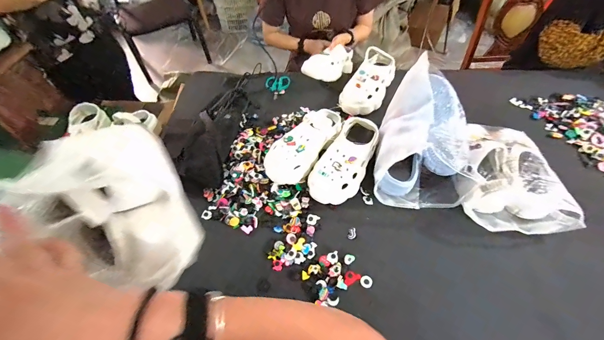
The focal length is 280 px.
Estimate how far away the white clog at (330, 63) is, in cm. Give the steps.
Opposite edges: (303, 74), (353, 50)
Actual size ≈ 19.3 cm
Apparent size = √((353 - 303)² + (74 - 50)²) = 55 px
Depth = focal length × actual size / apparent size = 280 × 19.3 / 55 = 98.3 cm
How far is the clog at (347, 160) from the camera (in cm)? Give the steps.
Opposite edges: (370, 120), (320, 203)
Actual size ≈ 25.1 cm
Apparent size = √((370 - 320)² + (203 - 120)²) = 97 px
Depth = focal length × actual size / apparent size = 280 × 25.1 / 97 = 72.5 cm
